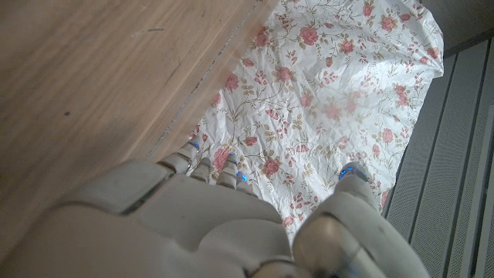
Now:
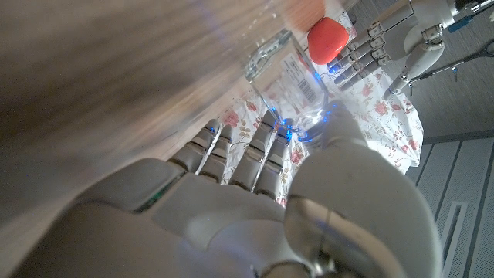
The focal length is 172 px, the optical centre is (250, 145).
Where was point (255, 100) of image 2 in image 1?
[250, 55]
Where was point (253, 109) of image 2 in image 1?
[250, 64]
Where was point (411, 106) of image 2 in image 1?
[423, 9]
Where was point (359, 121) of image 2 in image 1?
[366, 44]
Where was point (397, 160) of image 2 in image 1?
[417, 74]
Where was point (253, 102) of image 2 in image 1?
[248, 57]
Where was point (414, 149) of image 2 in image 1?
[436, 57]
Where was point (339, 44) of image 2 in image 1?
out of view
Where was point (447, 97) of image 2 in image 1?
out of view
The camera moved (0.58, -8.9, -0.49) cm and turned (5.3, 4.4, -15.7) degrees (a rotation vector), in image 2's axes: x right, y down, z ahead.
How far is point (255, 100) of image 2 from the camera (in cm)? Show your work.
Same point in image 1: (250, 55)
Lens distortion: small, but non-square pixels can throw off triangulation
Estimated depth ≈ 71.0 cm
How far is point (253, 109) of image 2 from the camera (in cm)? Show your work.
Same point in image 1: (250, 64)
Lens distortion: small, but non-square pixels can throw off triangulation
Estimated depth ≈ 69.8 cm
